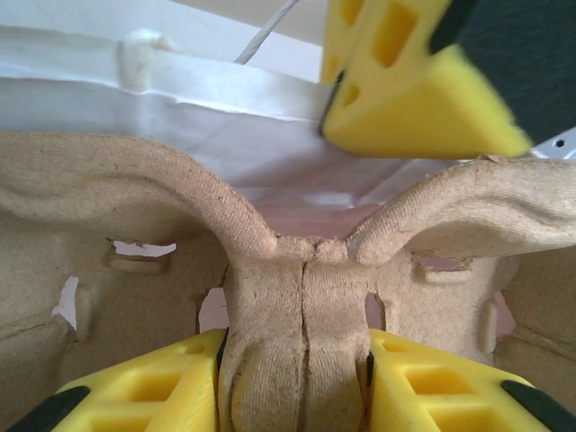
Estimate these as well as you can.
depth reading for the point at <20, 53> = 6.3 centimetres.
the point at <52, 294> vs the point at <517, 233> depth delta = 2.4 centimetres.
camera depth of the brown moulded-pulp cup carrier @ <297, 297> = 7.1 centimetres.
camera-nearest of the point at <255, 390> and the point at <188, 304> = The point at <255, 390>.
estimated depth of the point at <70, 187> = 6.9 centimetres.
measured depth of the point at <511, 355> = 11.5 centimetres.
